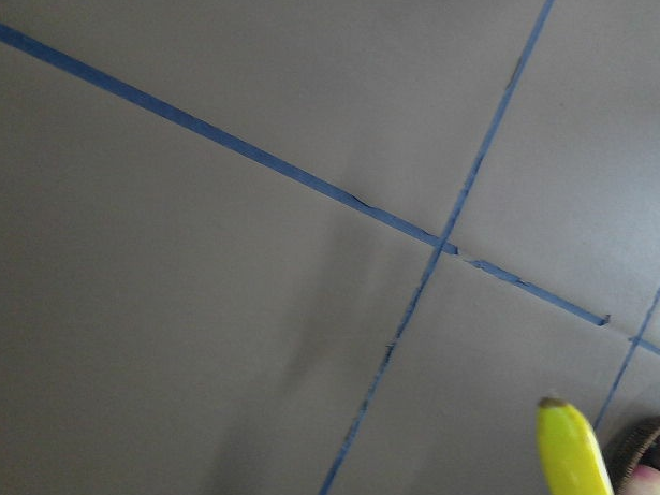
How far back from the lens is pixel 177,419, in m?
approximately 0.407m
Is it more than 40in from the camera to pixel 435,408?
no
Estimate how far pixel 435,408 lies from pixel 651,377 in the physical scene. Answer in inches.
approximately 15.8in
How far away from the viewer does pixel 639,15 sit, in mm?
approximately 538mm
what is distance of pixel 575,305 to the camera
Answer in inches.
approximately 23.7in
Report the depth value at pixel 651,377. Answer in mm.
approximately 720mm
